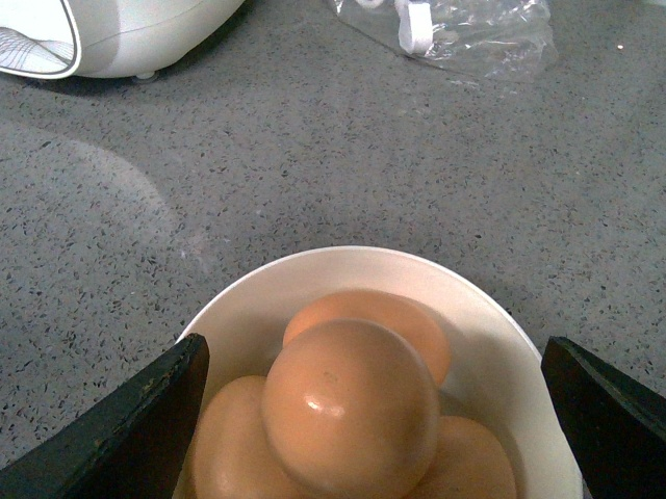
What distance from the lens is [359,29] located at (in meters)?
0.317

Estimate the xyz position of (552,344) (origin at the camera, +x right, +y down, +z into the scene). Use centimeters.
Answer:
(5.2, 2.1, 9.7)

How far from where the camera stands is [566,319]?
0.599 ft

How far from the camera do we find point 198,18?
0.253 m

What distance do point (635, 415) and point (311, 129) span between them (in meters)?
0.218

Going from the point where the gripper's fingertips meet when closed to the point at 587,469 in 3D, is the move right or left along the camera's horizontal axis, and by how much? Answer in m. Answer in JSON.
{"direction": "right", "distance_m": 0.044}

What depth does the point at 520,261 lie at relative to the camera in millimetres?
200

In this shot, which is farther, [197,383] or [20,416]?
[20,416]

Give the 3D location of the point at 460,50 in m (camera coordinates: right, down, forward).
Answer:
(0.087, -0.141, 0.284)

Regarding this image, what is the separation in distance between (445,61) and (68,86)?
25.6 cm

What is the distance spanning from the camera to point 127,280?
190mm

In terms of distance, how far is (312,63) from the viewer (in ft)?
0.959

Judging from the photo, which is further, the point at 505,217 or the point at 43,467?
the point at 505,217

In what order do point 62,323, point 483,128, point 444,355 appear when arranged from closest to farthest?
point 444,355 → point 62,323 → point 483,128

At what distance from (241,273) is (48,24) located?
0.532 ft

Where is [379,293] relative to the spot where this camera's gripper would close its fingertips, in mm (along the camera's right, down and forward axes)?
(8, -9, 43)

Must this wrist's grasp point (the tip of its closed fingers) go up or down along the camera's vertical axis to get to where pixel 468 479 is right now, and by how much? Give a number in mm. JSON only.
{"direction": "down", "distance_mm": 38}

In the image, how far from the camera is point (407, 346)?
0.311ft

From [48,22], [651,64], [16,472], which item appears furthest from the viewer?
[651,64]

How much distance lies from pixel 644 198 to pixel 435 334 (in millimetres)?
172

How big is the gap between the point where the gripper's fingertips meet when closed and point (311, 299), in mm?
48

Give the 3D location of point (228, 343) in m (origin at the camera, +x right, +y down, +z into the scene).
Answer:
(-0.035, 0.029, 0.135)

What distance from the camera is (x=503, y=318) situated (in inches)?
5.16

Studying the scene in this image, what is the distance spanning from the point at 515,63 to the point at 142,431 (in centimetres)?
31.1

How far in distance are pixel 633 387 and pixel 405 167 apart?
0.174 m

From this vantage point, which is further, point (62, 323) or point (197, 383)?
point (62, 323)

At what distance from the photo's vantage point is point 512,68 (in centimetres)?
28.5
